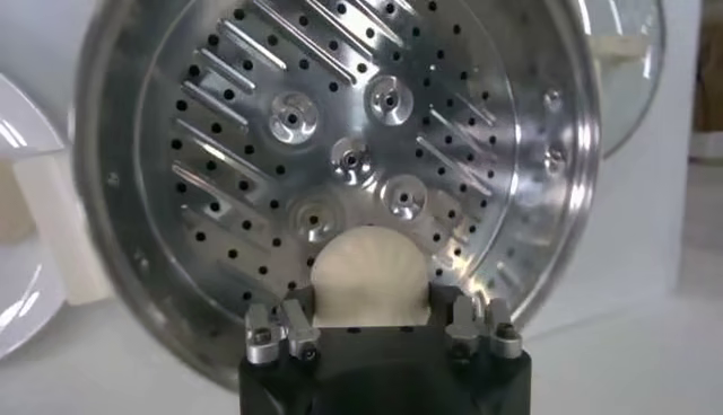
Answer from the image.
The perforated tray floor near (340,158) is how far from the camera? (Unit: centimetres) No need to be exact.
approx. 27cm
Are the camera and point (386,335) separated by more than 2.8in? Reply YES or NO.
YES
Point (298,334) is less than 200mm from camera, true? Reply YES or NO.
YES
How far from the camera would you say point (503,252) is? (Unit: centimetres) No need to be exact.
approx. 30cm
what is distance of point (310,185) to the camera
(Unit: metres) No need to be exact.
approx. 0.27m
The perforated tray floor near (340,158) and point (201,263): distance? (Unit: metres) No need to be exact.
approx. 0.12m
